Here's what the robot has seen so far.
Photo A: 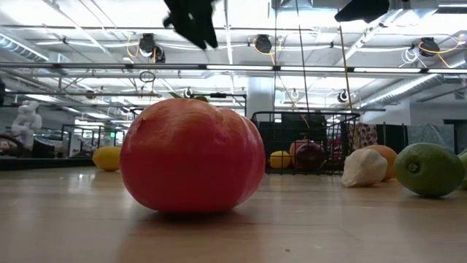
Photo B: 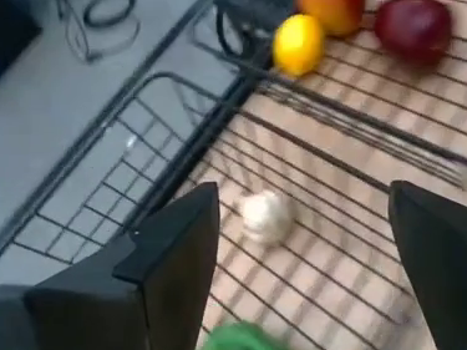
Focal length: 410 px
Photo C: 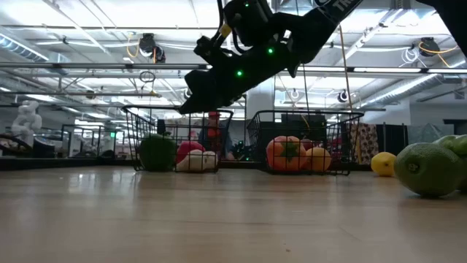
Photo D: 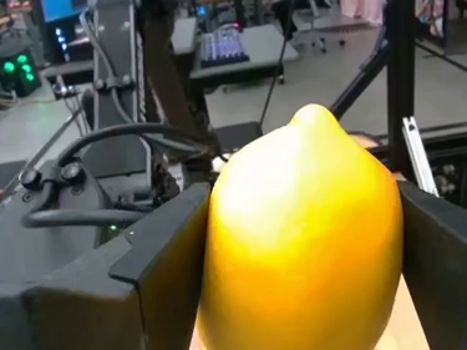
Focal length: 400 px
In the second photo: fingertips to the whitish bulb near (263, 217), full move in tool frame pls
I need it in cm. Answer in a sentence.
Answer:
In the tool frame, the whitish bulb near (263, 217) is offset from the fingertips by 1.3 cm to the left, 13.0 cm down and 20.8 cm forward.
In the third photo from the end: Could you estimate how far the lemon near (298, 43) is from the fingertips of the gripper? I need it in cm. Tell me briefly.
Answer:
Distance from the fingertips to the lemon near (298, 43): 33.3 cm.
